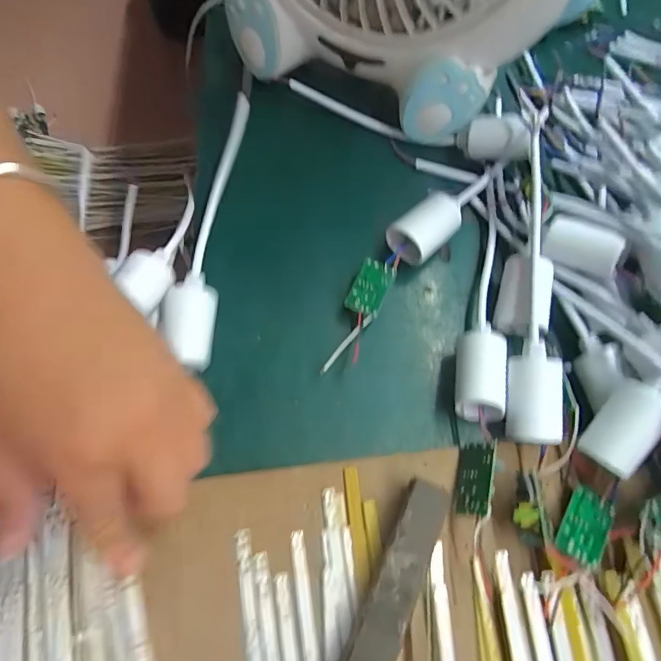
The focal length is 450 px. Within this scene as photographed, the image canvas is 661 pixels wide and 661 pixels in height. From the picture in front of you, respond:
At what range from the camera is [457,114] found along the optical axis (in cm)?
31.0

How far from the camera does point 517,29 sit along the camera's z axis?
0.264m

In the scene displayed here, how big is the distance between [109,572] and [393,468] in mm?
145

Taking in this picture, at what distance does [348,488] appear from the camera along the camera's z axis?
23.5cm

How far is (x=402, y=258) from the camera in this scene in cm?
28.6

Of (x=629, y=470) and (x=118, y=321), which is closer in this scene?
(x=118, y=321)

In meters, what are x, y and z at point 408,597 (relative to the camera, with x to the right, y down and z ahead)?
(0.035, 0.120, 0.202)

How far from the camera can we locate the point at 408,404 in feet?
0.862

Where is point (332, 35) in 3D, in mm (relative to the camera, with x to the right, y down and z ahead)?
(2, -203, 309)

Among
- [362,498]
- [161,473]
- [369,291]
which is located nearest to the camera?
[161,473]

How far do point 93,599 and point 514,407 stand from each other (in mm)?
223

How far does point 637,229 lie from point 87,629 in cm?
34.0

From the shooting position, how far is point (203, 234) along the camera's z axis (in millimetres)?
270

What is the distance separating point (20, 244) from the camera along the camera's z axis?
178 millimetres

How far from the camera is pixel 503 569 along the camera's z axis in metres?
0.216

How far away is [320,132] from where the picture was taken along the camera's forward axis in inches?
13.06

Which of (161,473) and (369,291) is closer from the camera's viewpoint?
(161,473)

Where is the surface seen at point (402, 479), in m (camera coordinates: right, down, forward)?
(0.038, 0.080, 0.240)

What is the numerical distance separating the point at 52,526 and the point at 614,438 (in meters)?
0.284

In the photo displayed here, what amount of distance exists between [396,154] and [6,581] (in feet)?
1.114

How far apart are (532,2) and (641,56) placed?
20.6cm

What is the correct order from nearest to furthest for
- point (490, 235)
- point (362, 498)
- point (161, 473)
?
point (161, 473)
point (362, 498)
point (490, 235)

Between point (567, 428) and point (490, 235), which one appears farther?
point (490, 235)
